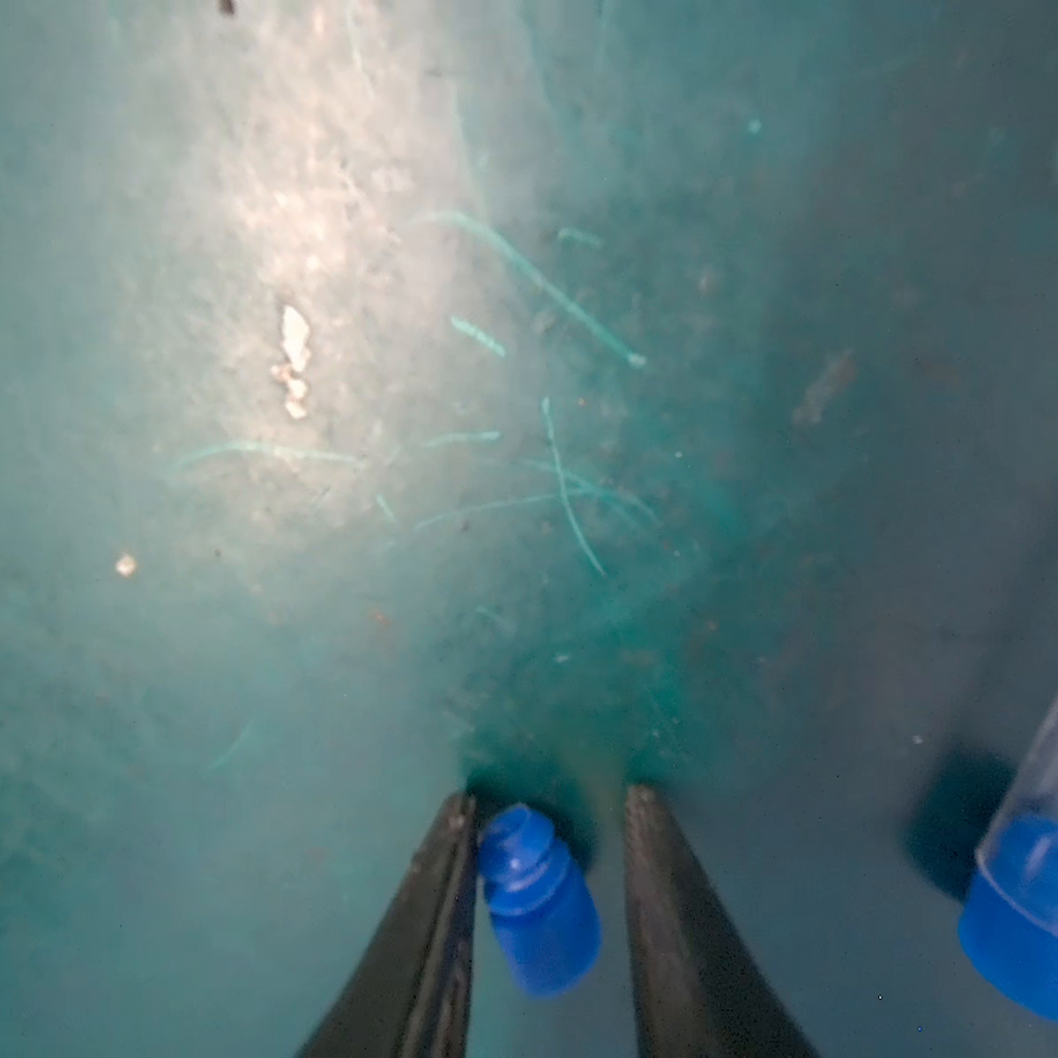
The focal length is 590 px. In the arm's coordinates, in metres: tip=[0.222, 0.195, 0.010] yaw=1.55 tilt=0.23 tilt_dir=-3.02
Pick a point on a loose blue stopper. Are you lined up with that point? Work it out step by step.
Loose blue stopper: at (538, 906)
Going straight down, the gripper lands at: (540, 833)
Offset right in the image ≈ 0.000 m
Offset up in the image ≈ -0.006 m
Image right, in the arm's axes = (cos(yaw), sin(yaw)) = (cos(1.55), sin(1.55)) = (0.021, 1.000)
Image up, in the arm's axes = (-sin(yaw), cos(yaw)) = (-1.000, 0.021)
Move = offset right × image right + offset up × image up = 0.000 × (0.021, 1.000) + (-0.006) × (-1.000, 0.021) = (0.006, 0.000) m
New position = tip + move = (0.222, 0.195) + (0.006, 0.000) = (0.228, 0.195) m
Length of the move = √(0.006² + 0.000²) = 0.006 m
Lined up (within 0.02 m)? 0.006 < 0.02, so yes
